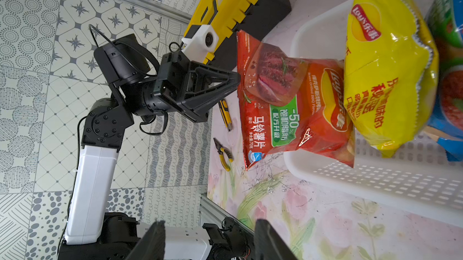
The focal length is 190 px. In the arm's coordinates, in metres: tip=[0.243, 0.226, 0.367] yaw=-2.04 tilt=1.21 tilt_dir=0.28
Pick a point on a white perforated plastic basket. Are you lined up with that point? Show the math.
White perforated plastic basket: at (414, 181)
Where the gripper would land if lowered straight down: (402, 206)
Error right in the picture ≈ 0.000 m
Error up in the picture ≈ 0.027 m
Picture right, in the arm's axes = (cos(yaw), sin(yaw)) = (cos(-2.04), sin(-2.04)) = (-0.452, -0.892)
Picture up, in the arm's axes = (-sin(yaw), cos(yaw)) = (0.892, -0.452)
Move = error right * picture right + error up * picture up = 0.000 * (-0.452, -0.892) + 0.027 * (0.892, -0.452) = (0.024, -0.012) m
Target = tip + move = (0.243, 0.226) + (0.024, -0.012) = (0.267, 0.214) m
Length of the move = sqrt(0.024^2 + (-0.012)^2) = 0.027 m
Lined up (within 0.02 m)? 0.027 >= 0.02, so no
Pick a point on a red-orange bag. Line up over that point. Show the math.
Red-orange bag: at (309, 124)
Where the gripper would land if lowered straight down: (402, 206)
Error right in the picture ≈ -0.049 m
Error up in the picture ≈ 0.093 m
Picture right, in the arm's axes = (cos(yaw), sin(yaw)) = (cos(-2.04), sin(-2.04)) = (-0.452, -0.892)
Picture up, in the arm's axes = (-sin(yaw), cos(yaw)) = (0.892, -0.452)
Move = error right * picture right + error up * picture up = -0.049 * (-0.452, -0.892) + 0.093 * (0.892, -0.452) = (0.105, 0.002) m
Target = tip + move = (0.243, 0.226) + (0.105, 0.002) = (0.348, 0.228) m
Length of the move = sqrt(0.105^2 + 0.002^2) = 0.105 m
Lined up before the move (within 0.02 m)? 0.105 >= 0.02, so no
